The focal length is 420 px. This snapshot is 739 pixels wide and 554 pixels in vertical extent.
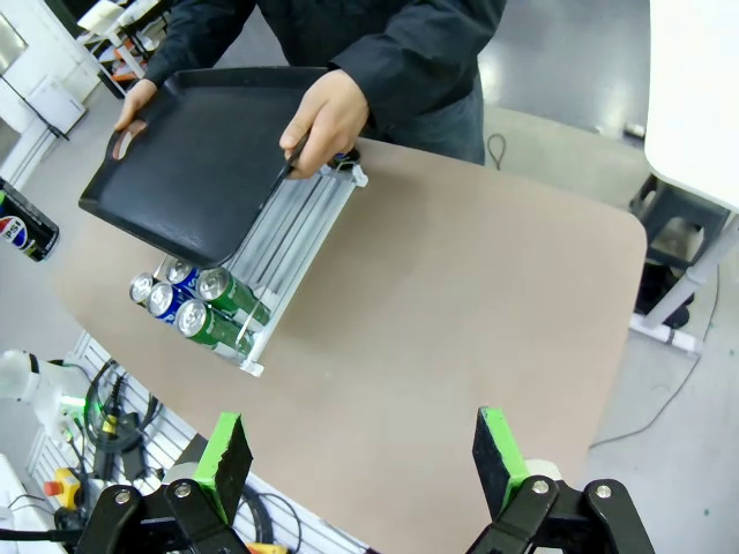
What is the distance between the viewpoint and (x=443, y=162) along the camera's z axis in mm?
686

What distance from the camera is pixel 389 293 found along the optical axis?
614mm

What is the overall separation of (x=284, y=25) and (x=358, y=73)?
0.335 metres

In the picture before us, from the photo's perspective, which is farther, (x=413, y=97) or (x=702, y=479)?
(x=702, y=479)

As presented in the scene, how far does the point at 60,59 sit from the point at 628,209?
4.439 metres

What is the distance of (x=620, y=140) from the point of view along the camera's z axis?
1.638 meters

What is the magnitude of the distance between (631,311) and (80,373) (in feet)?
3.876

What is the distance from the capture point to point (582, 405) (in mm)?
482

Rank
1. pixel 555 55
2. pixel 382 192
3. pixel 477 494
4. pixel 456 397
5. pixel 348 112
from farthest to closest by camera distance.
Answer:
pixel 555 55 > pixel 382 192 > pixel 456 397 > pixel 477 494 > pixel 348 112

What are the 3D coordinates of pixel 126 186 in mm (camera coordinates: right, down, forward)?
(-379, -154, 562)

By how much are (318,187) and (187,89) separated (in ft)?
0.973

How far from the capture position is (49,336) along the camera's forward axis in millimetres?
2013

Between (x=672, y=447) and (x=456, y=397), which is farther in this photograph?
(x=672, y=447)

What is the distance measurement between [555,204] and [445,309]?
0.810 ft

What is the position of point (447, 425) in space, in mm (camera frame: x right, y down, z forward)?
(101, 183, 519)

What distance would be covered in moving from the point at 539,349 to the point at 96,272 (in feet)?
3.006

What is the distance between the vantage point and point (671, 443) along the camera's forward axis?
1.152 m

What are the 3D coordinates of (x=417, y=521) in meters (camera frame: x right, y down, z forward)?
(0.061, 0.302, 0.475)

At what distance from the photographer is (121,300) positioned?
760 millimetres

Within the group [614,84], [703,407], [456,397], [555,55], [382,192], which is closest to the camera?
[456,397]

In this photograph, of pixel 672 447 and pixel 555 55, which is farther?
pixel 555 55

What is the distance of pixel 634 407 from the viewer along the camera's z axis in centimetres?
125.1

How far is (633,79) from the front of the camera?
1768mm
